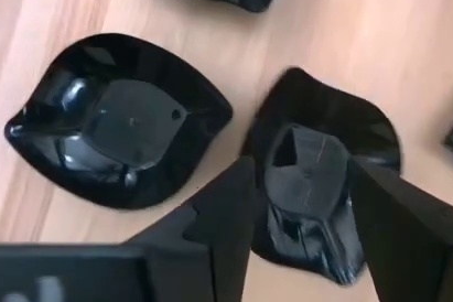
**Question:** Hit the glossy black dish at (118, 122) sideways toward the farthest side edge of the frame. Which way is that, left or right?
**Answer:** right

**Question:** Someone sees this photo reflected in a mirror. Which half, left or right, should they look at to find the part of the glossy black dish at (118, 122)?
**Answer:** right

